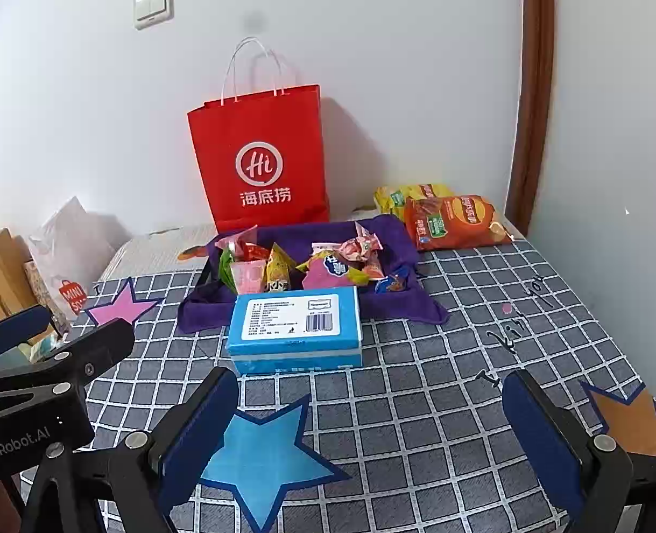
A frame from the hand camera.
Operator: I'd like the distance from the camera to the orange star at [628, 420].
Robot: 0.238 meters
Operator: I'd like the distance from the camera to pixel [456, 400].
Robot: 0.328 meters
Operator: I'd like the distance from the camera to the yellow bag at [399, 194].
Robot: 0.636 meters
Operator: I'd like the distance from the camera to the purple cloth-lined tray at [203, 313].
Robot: 0.450 meters
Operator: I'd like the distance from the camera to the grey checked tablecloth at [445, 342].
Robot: 0.395 meters
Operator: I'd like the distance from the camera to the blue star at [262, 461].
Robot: 0.292 meters
